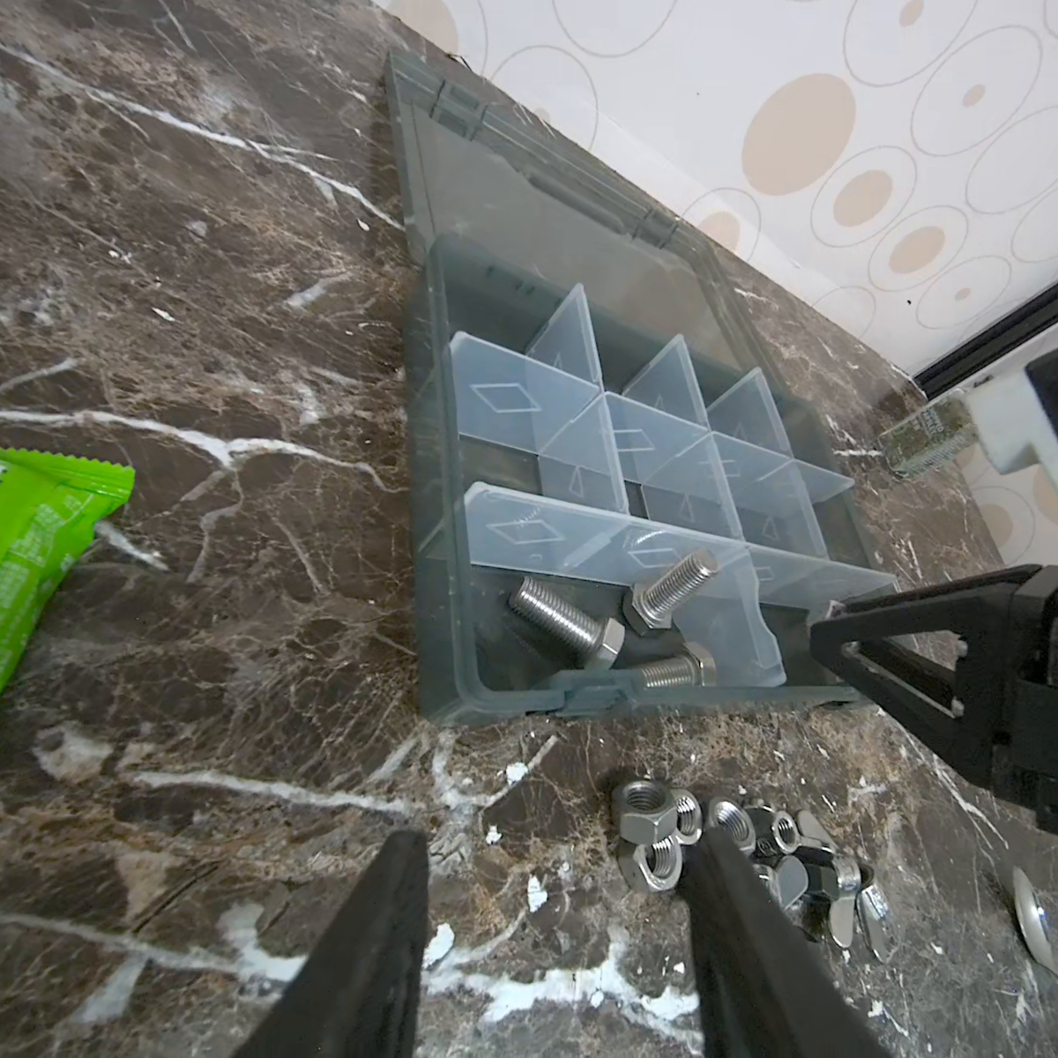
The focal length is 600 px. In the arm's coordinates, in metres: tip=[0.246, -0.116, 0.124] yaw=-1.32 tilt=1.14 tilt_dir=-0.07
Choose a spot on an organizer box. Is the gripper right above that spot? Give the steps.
Organizer box: at (435, 512)
Spot straight below the gripper: (321, 904)
Offset right in the image ≈ 0.008 m
Offset up in the image ≈ 0.115 m
Image right, in the arm's axes = (cos(yaw), sin(yaw)) = (cos(-1.32), sin(-1.32)) = (0.248, -0.969)
Image up, in the arm's axes = (-sin(yaw), cos(yaw)) = (0.969, 0.248)
Move = offset right · image right + offset up · image up = 0.008 · (0.248, -0.969) + 0.115 · (0.969, 0.248) = (0.113, 0.021) m
Goal = tip + move = (0.246, -0.116) + (0.113, 0.021) = (0.359, -0.095) m
Length of the move = √(0.113² + 0.021²) = 0.115 m
Lined up (within 0.02 m)? 0.115 ≥ 0.02, so no
